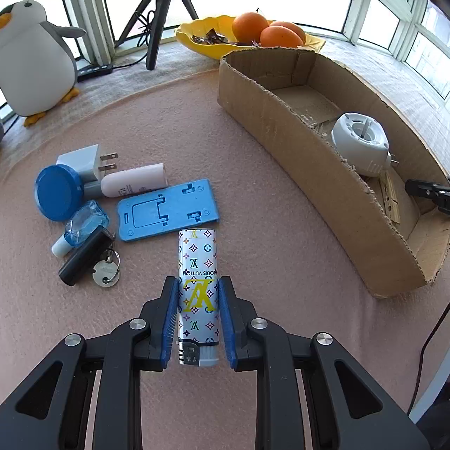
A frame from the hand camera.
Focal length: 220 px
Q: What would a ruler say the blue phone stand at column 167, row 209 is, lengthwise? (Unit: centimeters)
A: 7.7 centimeters.
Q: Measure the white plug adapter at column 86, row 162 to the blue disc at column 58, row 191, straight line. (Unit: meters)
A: 0.035 meters.
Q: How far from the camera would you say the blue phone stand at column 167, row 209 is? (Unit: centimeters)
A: 16.2 centimeters.
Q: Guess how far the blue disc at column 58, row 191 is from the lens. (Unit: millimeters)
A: 150 millimeters.
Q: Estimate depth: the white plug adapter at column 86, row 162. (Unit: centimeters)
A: 16.3 centimeters.
